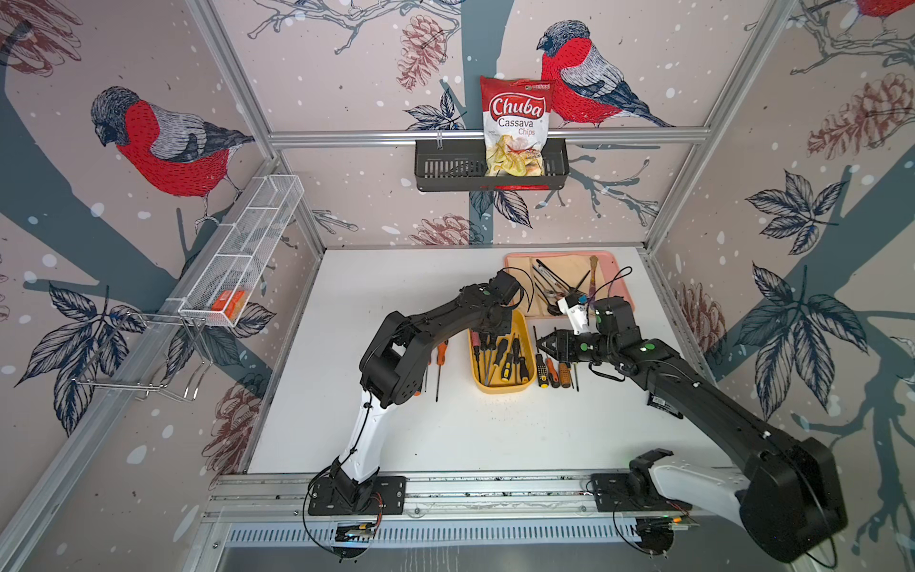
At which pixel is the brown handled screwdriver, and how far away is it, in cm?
(565, 377), 90.1 cm
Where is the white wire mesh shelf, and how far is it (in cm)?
(223, 279), 74.1 cm
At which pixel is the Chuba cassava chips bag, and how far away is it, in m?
(516, 112), 0.830 m
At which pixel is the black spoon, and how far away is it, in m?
(574, 292), 1.095 m
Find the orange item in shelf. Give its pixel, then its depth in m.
(236, 300), 0.679 m
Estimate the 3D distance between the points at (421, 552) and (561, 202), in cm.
102.0
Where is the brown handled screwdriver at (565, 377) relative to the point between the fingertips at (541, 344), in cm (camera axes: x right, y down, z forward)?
8.2, 10.4, 8.7
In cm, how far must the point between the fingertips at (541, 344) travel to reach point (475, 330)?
17.1
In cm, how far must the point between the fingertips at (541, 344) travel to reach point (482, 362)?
19.9
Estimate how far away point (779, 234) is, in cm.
76.0
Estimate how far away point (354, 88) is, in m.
0.884
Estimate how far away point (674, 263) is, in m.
1.153
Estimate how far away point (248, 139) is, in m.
0.900
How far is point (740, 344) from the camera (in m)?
0.879
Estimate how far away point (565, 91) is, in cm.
89.6
